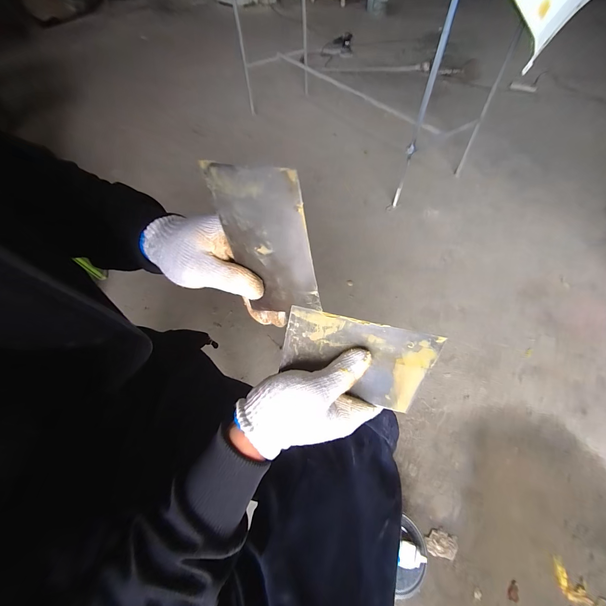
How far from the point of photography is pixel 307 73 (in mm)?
1852

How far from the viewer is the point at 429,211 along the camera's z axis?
57.07 inches

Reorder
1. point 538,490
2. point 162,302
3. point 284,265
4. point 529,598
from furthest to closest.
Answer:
point 162,302, point 538,490, point 529,598, point 284,265

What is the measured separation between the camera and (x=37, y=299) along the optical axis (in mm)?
177

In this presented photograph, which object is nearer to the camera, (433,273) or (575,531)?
(575,531)

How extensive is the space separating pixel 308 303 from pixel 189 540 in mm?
206

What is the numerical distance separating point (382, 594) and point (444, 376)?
90.1 centimetres

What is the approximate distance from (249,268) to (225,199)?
63mm

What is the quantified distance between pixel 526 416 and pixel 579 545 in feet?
1.093

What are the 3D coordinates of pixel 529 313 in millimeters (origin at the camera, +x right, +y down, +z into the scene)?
(950, 42, 1138)

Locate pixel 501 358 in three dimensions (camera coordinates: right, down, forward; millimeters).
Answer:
(766, 213, 1046)

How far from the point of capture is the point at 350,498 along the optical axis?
30.0 centimetres

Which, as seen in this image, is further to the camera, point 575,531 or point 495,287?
point 495,287

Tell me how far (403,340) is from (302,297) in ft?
0.331

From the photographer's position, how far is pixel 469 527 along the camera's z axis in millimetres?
776

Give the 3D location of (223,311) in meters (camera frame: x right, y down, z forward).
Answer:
(-0.347, 0.033, 1.187)

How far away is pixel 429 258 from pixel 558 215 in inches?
33.62

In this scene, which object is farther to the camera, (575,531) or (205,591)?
(575,531)

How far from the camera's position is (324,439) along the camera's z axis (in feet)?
0.794

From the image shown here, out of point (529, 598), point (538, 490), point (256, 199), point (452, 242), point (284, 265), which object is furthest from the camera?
point (452, 242)

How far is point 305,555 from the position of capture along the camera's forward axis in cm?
25.5

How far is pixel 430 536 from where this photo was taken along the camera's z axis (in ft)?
2.513

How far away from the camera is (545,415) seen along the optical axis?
925 millimetres
